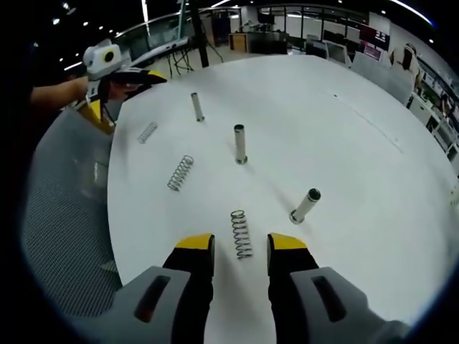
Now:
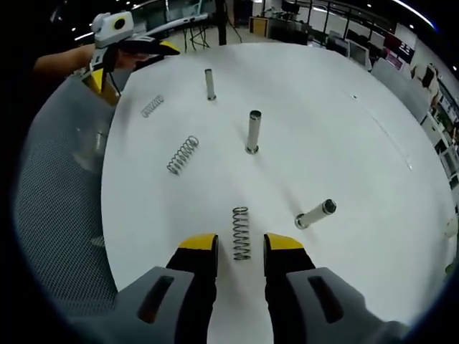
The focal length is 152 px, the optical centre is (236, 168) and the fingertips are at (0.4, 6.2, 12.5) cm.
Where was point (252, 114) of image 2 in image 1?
[236, 128]
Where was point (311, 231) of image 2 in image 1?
[306, 224]
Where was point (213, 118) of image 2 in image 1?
[204, 137]
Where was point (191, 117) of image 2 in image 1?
[184, 138]
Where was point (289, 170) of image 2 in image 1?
[277, 173]
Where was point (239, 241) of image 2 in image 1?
[240, 241]
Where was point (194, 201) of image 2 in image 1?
[195, 211]
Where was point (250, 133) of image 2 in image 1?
[237, 146]
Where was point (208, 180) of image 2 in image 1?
[205, 192]
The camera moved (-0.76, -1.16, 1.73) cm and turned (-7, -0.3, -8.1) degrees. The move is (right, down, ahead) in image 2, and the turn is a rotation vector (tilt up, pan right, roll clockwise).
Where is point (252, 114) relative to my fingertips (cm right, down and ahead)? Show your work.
In image 1: (236, 128)
Lens distortion: small
Corrected for the turn = (236, 128) rotated by (7, 0.3, 8.1) degrees = (244, 108)
Shift in x = 244 - 252 = -8 px, too small to triangulate
Depth by eye ≈ 13.9 cm
Right of the camera ≈ 1.6 cm
Down from the camera ≈ -5.2 cm
Offset = (right, down, depth) - fingertips = (1.6, -5.2, 13.9) - (0.4, 6.2, 12.5) = (1.2, -11.4, 1.4) cm
Is that point where the fingertips would close? no
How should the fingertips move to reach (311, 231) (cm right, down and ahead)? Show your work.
In image 1: (306, 224)
Lens distortion: large, but it mostly cancels out here
Corrected for the turn = (306, 224) rotated by (7, 0.3, 8.1) degrees = (297, 213)
Shift in y = 213 - 231 = -18 px
Pixels from centre = 213 - 168 = 45 px
Depth = (focal length · move down - pixels from centre · move ahead) / shift = (152 · (-1.16) - 45 · 1.73) / (-18) = (-176.32 - 77.85) / (-18) = -254.17 / (-18) = 14.1 cm
Right of the camera ≈ 8.2 cm
Down from the camera ≈ 6.9 cm
Offset = (right, down, depth) - fingertips = (8.2, 6.9, 14.1) - (0.4, 6.2, 12.5) = (7.8, 0.7, 1.6) cm
Is that point where the fingertips would close? no
